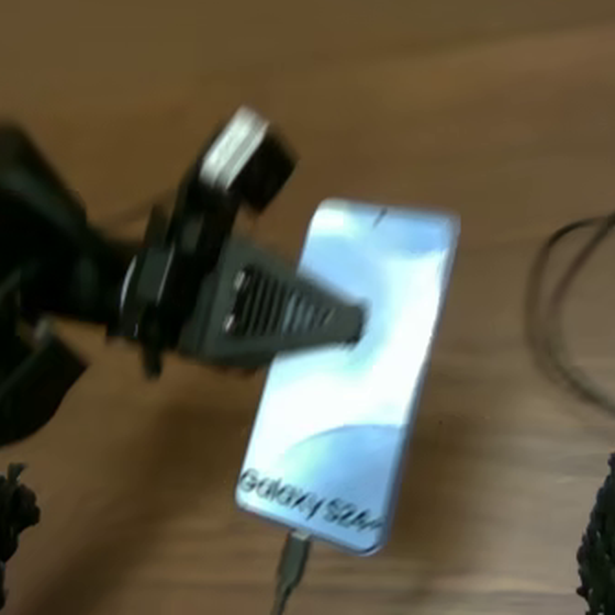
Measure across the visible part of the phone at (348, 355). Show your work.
True size ≈ 15.9 cm
Edge pixels: (307, 532), (384, 205)
Size in the image = sqrt((384 - 307)^2 + (532 - 205)^2) = 336 px
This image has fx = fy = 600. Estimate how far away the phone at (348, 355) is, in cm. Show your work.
Depth = focal length * true size / size in the image = 600 * 15.9 / 336 = 28.4 cm
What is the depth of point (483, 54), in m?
0.640
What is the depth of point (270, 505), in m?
0.274
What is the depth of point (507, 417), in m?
0.452
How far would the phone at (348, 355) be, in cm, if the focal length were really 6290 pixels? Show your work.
Depth = focal length * true size / size in the image = 6290 * 15.9 / 336 = 297.7 cm
